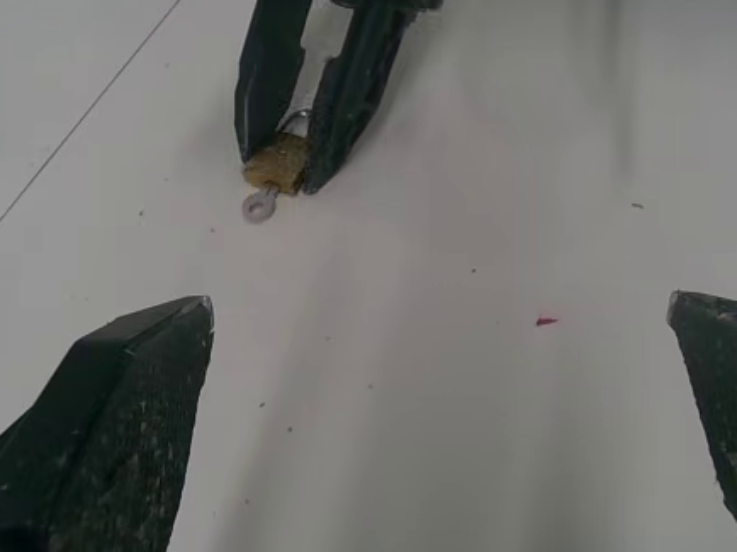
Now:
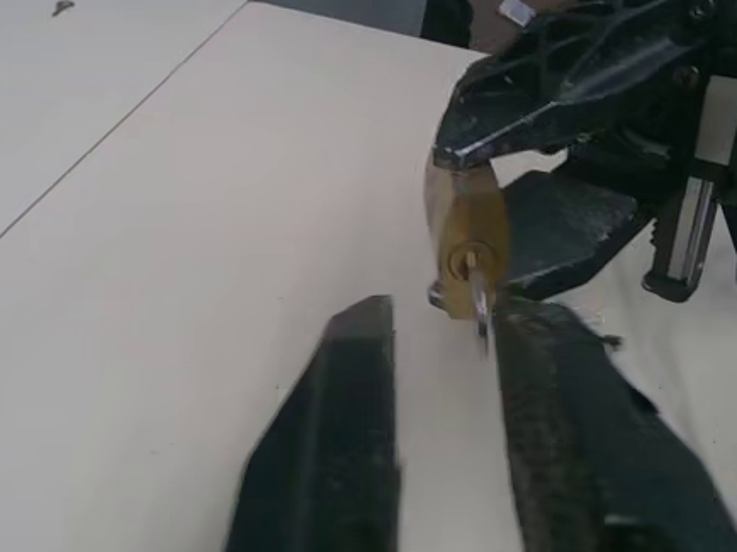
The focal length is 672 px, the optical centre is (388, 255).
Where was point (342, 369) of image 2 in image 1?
on the gripper
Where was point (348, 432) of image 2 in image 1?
on the gripper
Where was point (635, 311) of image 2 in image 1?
out of view
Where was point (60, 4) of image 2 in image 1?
out of view
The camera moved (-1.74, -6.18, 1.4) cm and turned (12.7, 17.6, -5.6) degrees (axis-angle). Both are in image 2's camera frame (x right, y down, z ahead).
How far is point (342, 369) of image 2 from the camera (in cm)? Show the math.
Same point in image 1: it moves with the camera, so can't triangulate
Depth by eye ≈ 7.7 cm
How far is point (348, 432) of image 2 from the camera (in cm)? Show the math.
Same point in image 1: it moves with the camera, so can't triangulate
Depth by eye ≈ 6.8 cm
